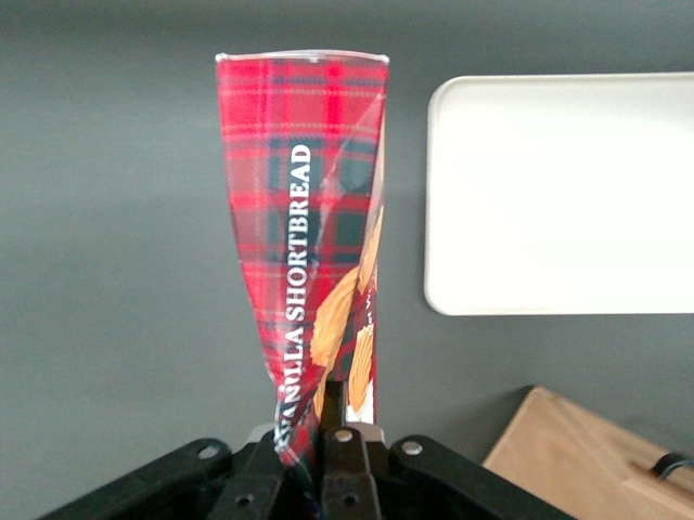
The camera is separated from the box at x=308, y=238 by 4 in.
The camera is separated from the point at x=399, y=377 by 21 in.
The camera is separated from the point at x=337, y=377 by 6 in.
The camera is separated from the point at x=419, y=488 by 4 in.
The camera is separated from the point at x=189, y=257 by 20 in.
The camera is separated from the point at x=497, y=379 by 21 in.
